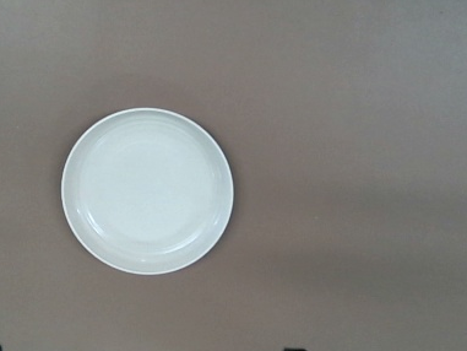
The empty beige plate near x=147, y=190 has a width of 200 mm.
From the lens, the empty beige plate near x=147, y=190 is about 567 mm away.
